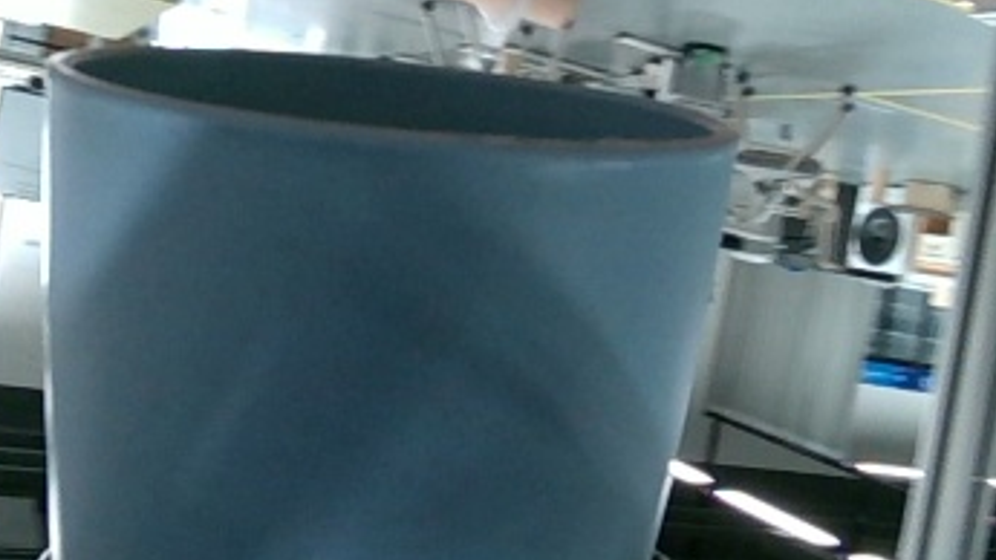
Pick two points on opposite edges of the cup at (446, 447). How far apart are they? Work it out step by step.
True span ≈ 6.2 cm
Endpoints: (47, 447), (676, 447)
Span in pixels = 676 − 47 = 629 px
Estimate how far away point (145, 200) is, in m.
0.091
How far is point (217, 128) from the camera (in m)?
0.085
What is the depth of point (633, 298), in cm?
9.6
